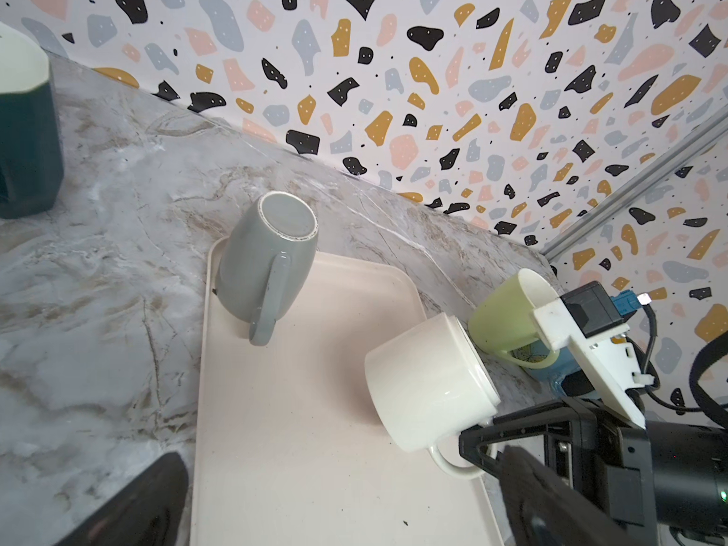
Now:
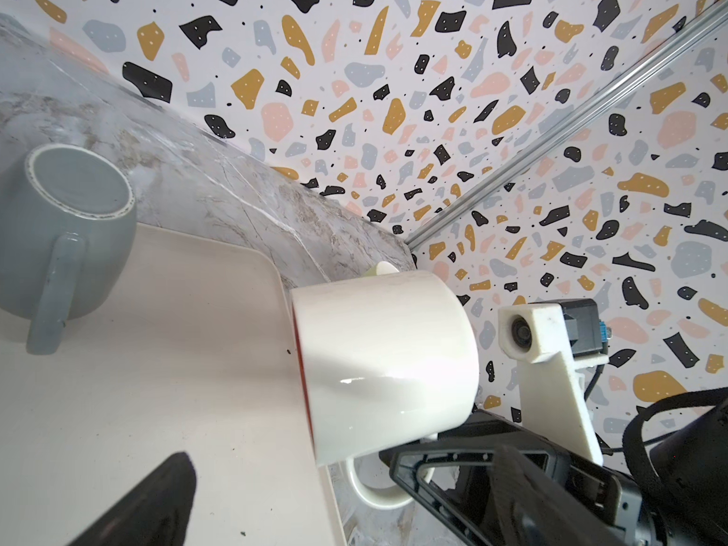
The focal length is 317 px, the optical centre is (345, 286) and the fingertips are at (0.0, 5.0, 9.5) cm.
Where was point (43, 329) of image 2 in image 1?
[263, 325]
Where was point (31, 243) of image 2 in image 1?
[259, 262]
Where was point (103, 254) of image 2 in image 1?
[297, 268]
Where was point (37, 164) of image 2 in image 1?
[264, 206]
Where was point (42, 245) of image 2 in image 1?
[265, 263]
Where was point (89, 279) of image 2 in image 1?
[289, 287]
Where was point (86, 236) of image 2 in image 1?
[291, 254]
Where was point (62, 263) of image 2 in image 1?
[277, 275]
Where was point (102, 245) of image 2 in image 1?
[297, 261]
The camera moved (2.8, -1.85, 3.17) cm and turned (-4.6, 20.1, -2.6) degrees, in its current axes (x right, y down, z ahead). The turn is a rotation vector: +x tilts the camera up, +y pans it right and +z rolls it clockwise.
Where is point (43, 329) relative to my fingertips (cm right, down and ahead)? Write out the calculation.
Same point in image 1: (263, 325)
Lens distortion: small
With the camera's turn undone = (263, 325) rotated by (4.6, -20.1, 2.6) degrees = (126, 296)
Shift in x = 126 - 43 = 83 px
Pixels from centre = 126 - 345 = -219 px
Depth = (focal length * move right - pixels from centre * move ahead) / shift = (317 * 2.8 - (-219) * 3.17) / 83 = (887.6 - (-694.23)) / 83 = 1581.83 / 83 = 19.1 cm
Right of the camera ~ -18.3 cm
Down from the camera ~ 2.4 cm
Offset = (right, down, depth) - fingertips = (-18.3, 2.4, 19.1) - (0.0, 5.0, 9.5) = (-18.3, -2.6, 9.6) cm
Between the fingers? no
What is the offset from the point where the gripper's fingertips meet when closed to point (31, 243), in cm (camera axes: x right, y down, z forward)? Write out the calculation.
Same point in image 1: (259, 262)
Lens distortion: small
With the camera's turn undone = (259, 262) rotated by (4.6, -20.1, 2.6) degrees = (121, 222)
Shift in x = 121 - 31 = 90 px
Pixels from centre = 121 - 345 = -224 px
Depth = (focal length * move right - pixels from centre * move ahead) / shift = (317 * 2.8 - (-224) * 3.17) / 90 = (887.6 - (-710.08)) / 90 = 1597.68 / 90 = 17.8 cm
Right of the camera = (x - centre x) * depth / focal length = (31 - 345) * 17.8 / 317 = -17.6 cm
Down from the camera = (y - centre y) * depth / focal length = (243 - 286) * 17.8 / 317 = -2.4 cm
Offset = (right, down, depth) - fingertips = (-17.6, -2.4, 17.8) - (0.0, 5.0, 9.5) = (-17.6, -7.4, 8.3) cm
Between the fingers? no
